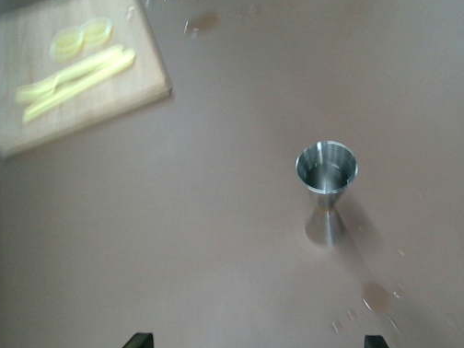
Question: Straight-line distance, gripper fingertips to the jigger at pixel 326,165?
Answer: 192 mm

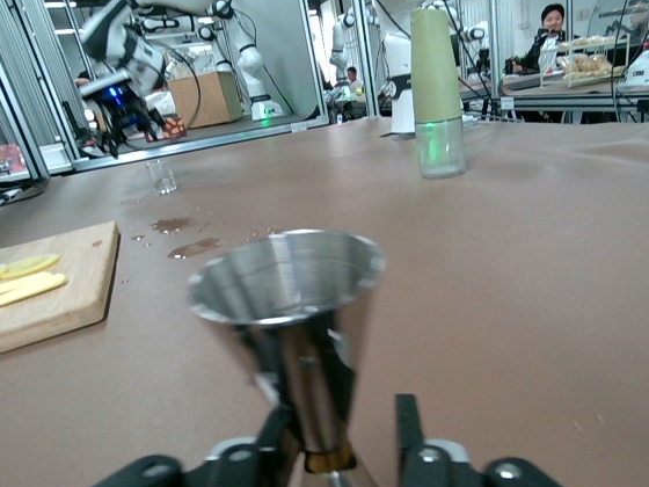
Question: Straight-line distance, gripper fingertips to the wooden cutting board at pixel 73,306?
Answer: 318 mm

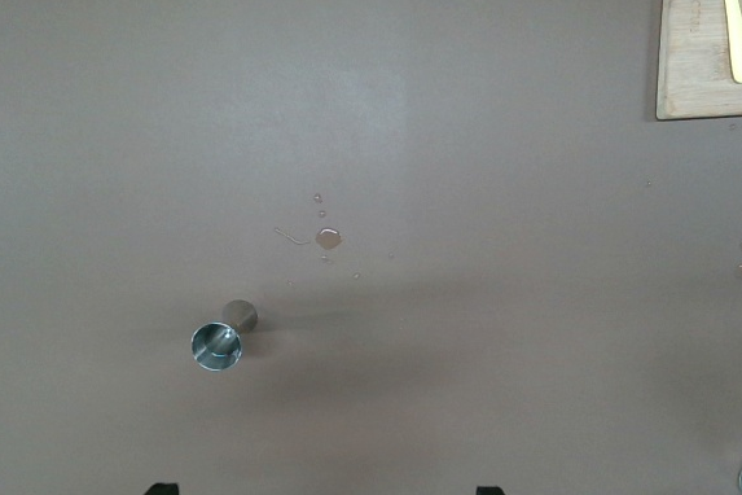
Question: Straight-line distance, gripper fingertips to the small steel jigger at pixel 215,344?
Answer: 357 mm

